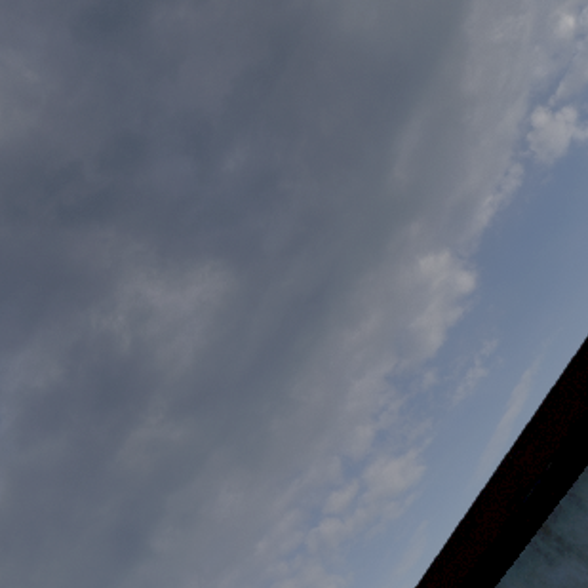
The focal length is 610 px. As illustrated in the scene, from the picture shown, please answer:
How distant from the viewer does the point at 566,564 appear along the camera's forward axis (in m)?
2.87

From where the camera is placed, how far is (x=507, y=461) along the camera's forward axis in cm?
294

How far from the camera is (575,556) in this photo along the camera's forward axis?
2843 millimetres

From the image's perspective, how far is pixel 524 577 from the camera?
2.99 metres
